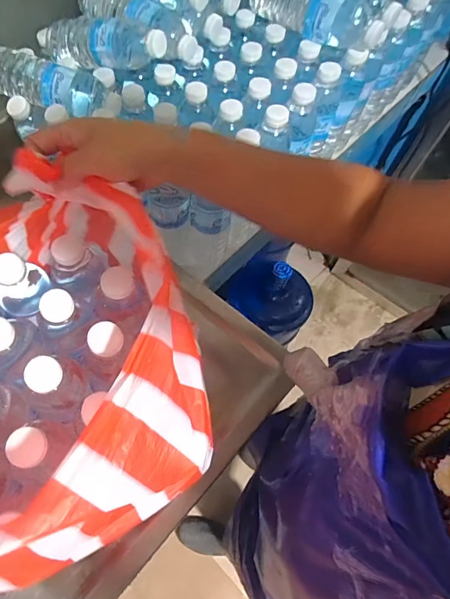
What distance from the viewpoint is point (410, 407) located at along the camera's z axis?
0.264 m

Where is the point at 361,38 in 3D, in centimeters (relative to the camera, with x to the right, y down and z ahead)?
(18.1, -36.7, 59.6)

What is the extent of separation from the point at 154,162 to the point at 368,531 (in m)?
0.297

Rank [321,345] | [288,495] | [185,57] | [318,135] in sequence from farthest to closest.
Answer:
1. [321,345]
2. [318,135]
3. [185,57]
4. [288,495]

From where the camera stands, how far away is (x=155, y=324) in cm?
28.0

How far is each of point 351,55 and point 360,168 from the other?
353 millimetres

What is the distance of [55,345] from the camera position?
1.284 feet

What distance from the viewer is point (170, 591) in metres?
1.127

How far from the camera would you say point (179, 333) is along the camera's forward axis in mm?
311

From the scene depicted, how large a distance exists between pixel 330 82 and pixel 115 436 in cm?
58.1

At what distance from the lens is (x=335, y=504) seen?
0.256m

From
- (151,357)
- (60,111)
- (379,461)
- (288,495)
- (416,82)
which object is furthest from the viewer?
(416,82)

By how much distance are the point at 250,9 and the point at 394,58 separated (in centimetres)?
25.5

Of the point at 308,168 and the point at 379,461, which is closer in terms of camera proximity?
the point at 379,461

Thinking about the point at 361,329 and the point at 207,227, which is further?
the point at 361,329

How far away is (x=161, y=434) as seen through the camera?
260mm

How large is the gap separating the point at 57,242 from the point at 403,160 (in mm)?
1111

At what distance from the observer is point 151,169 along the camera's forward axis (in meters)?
0.321

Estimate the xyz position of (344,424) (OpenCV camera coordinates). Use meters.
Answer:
(0.074, 0.083, 0.265)

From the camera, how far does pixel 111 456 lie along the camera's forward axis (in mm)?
231

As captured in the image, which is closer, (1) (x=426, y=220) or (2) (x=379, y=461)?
(2) (x=379, y=461)

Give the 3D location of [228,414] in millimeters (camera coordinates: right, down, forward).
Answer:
(-3, 158, 521)

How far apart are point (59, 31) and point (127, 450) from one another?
0.640 meters
